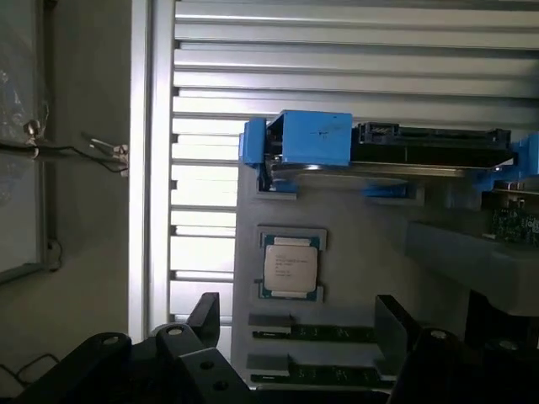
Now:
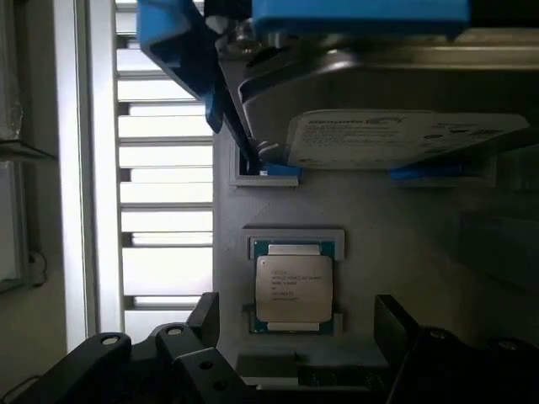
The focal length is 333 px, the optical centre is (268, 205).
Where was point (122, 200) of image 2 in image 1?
[172, 203]
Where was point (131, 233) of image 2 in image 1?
[175, 226]
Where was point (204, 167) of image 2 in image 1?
[232, 181]
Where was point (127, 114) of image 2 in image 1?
[178, 141]
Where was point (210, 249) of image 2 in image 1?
[234, 239]
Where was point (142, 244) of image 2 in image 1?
[183, 234]
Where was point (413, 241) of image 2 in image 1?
[375, 239]
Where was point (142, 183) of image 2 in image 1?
[187, 191]
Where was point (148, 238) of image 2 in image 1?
[188, 230]
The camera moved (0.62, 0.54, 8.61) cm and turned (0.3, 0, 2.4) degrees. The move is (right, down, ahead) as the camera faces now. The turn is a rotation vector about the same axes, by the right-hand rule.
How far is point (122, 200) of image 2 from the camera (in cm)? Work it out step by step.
In image 1: (172, 203)
Lens distortion: small
With the camera's turn undone = (172, 203) rotated by (-0.3, 0, -2.4) degrees = (172, 209)
Parallax in x = 172 − 122 = 50 px
Pixels from centre = 172 − 268 = -96 px
Depth = (focal length × move right − pixels from centre × move ahead) ÷ parallax = (333 × 0.62 − (-96) × 8.61) ÷ 50 = (206.46 − (-826.56)) ÷ 50 = 1033.02 ÷ 50 = 20.7 cm
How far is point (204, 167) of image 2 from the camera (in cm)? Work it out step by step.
In image 1: (232, 181)
Lens distortion: small
With the camera's turn undone = (232, 181) rotated by (-0.3, 0, -2.4) degrees = (231, 184)
Parallax in x = 231 − 204 = 27 px
Pixels from centre = 231 − 268 = -37 px
Depth = (focal length × move right − pixels from centre × move ahead) ÷ parallax = (333 × 0.62 − (-37) × 8.61) ÷ 27 = (206.46 − (-318.57)) ÷ 27 = 525.03 ÷ 27 = 19.4 cm
